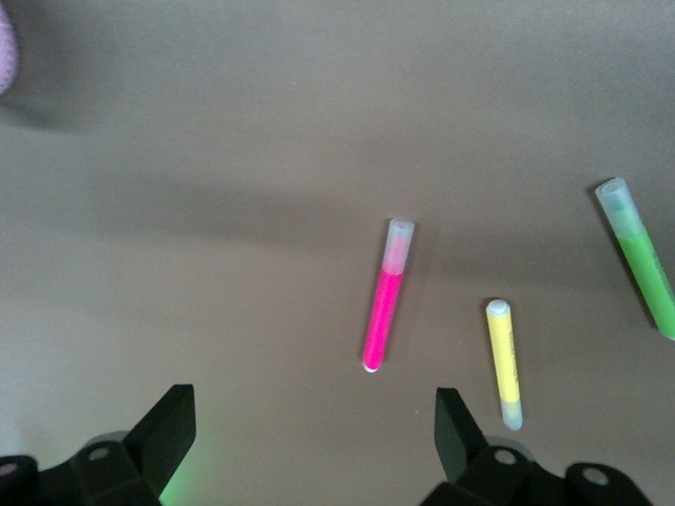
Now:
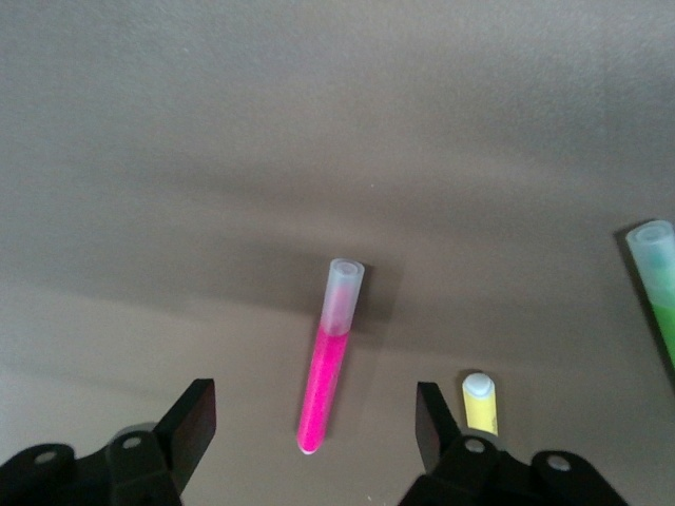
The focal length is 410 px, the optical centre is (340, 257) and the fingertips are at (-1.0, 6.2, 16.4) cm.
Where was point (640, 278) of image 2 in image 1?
[607, 219]
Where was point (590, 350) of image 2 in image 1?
[577, 276]
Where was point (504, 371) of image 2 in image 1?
[516, 296]
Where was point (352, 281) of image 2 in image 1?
[406, 234]
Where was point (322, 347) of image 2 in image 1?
[384, 285]
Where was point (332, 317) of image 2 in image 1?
[392, 262]
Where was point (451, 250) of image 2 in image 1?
[474, 205]
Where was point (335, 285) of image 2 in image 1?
[394, 237]
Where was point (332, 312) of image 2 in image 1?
[392, 258]
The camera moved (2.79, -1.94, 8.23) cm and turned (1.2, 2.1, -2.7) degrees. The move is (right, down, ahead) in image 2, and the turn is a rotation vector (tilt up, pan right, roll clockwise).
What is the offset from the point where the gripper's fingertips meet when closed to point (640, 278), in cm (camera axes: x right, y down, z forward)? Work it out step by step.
Match in image 1: (607, 219)
Lens distortion: small
Without the rotation = (607, 219) rotated by (-1.2, -2.1, 2.7) degrees = (587, 240)
Parallax in x = 587 - 640 = -53 px
Pixels from centre = 587 - 340 = 247 px
Depth = (focal length × move right - pixels from centre × move ahead) / parallax = (410 × 2.79 - 247 × 8.23) / (-53) = (1143.9 - 2032.81) / (-53) = -888.91 / (-53) = 16.8 cm
Right of the camera ≈ 12.5 cm
Down from the camera ≈ 0.9 cm
Offset = (right, down, depth) - fingertips = (12.5, 0.9, 16.8) - (-1.0, 6.2, 16.4) = (13.5, -5.3, 0.4) cm
Between the fingers? no
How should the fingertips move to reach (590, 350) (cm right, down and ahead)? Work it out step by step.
Match in image 1: (577, 276)
Lens distortion: small
Without the rotation = (577, 276) rotated by (-1.2, -2.1, 2.7) degrees = (556, 295)
Parallax in y = 295 - 350 = -55 px
Pixels from centre = 295 - 257 = 38 px
Depth = (focal length × move down - pixels from centre × move ahead) / parallax = (410 × (-1.94) - 38 × 8.23) / (-55) = (-795.4 - 312.74) / (-55) = -1108.14 / (-55) = 20.1 cm
Right of the camera = (x - centre x) × depth / focal length = (590 - 340) × 20.1 / 410 = 12.3 cm
Down from the camera = (y - centre y) × depth / focal length = (350 - 257) × 20.1 / 410 = 4.6 cm
Offset = (right, down, depth) - fingertips = (12.3, 4.6, 20.1) - (-1.0, 6.2, 16.4) = (13.3, -1.6, 3.7) cm
Between the fingers? no
